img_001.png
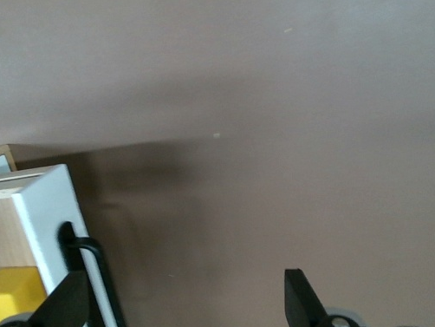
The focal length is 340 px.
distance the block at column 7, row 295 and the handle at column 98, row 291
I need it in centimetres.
9.3

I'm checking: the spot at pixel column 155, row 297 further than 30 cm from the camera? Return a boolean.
true

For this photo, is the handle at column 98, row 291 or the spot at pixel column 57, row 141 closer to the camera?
handle at column 98, row 291

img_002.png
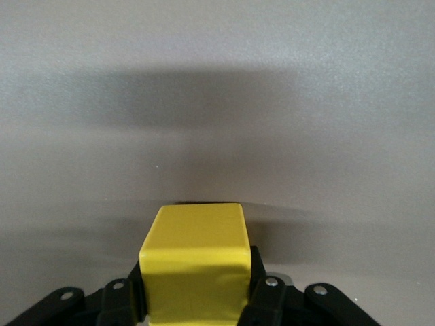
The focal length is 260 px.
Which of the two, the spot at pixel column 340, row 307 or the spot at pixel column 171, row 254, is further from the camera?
spot at pixel column 171, row 254

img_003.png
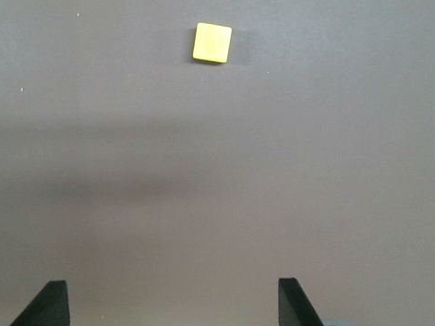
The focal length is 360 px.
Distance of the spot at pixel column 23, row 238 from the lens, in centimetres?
63.4

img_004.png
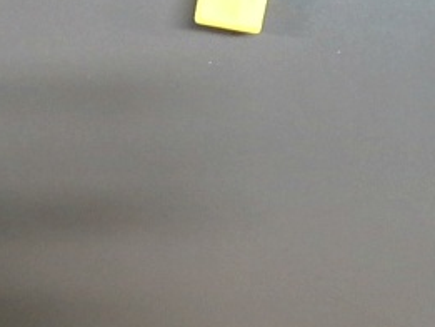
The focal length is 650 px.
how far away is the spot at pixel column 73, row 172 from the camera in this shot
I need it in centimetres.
54.9

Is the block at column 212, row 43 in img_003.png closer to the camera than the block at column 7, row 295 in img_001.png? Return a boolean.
false

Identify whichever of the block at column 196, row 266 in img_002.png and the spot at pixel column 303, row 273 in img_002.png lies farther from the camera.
spot at pixel column 303, row 273 in img_002.png

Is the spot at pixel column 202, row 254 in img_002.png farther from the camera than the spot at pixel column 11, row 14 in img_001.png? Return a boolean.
false

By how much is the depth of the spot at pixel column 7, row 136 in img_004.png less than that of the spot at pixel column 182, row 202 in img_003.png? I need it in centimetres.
8.3

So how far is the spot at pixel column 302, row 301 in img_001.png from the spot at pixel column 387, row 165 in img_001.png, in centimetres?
36.2

